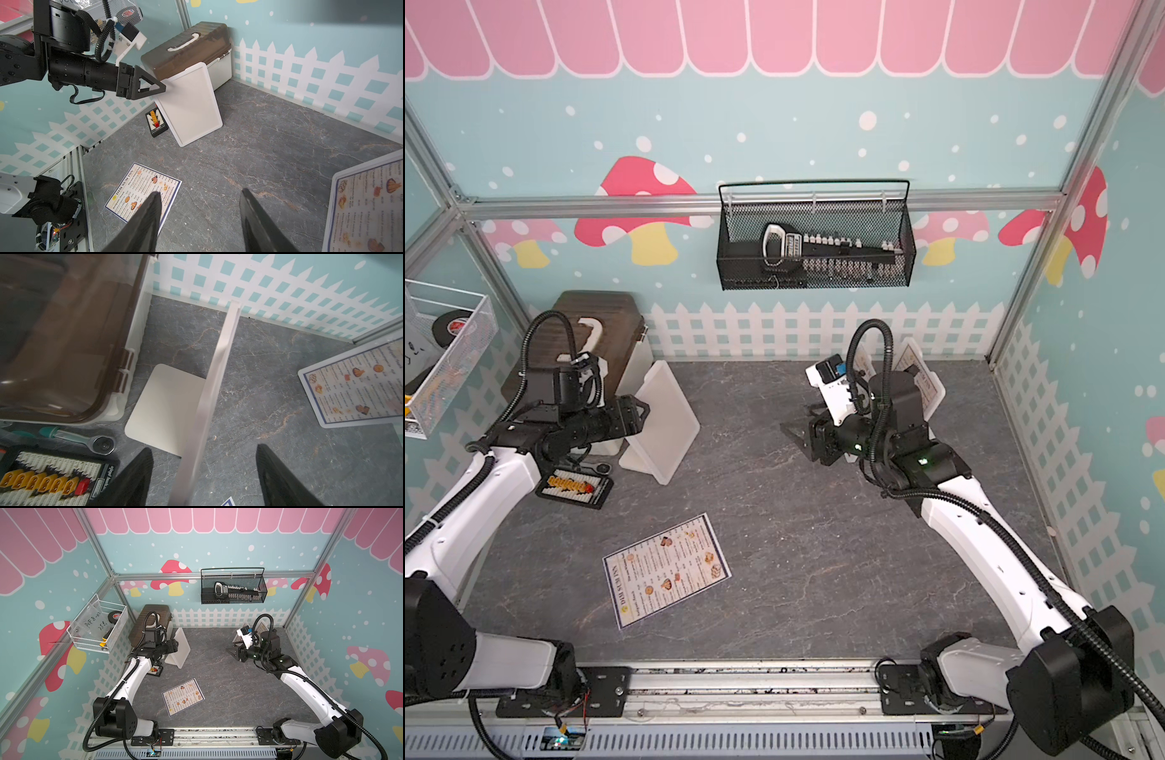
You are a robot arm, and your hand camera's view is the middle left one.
What's the along-axis gap between the gripper tips and the ratchet at column 102, row 443?
A. 10 inches
B. 4 inches
C. 17 inches
D. 6 inches
-> B.
How far ahead along the tool axis is the thin white narrow rack at column 222, row 350 from the TCP?
A. 2 inches
B. 4 inches
C. 3 inches
-> A.
The thin white narrow rack at column 222, row 350 is the target. How far do I shift sideways and vertically to align?
A. 1 inch to the right; 2 inches down
B. 1 inch to the right; 2 inches up
-> B.
The ratchet at column 102, row 443, relative to the gripper: left side or right side?
A. left
B. right
-> A.
